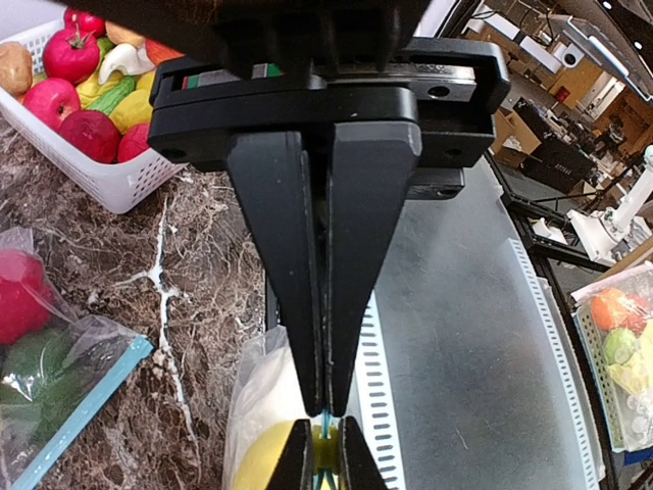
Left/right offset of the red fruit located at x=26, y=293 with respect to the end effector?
Just about 21.1 centimetres left.
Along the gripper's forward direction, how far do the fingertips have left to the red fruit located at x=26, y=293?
9.4 centimetres ahead.
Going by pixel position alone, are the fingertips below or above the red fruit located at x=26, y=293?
In the picture, the fingertips are below the red fruit located at x=26, y=293.
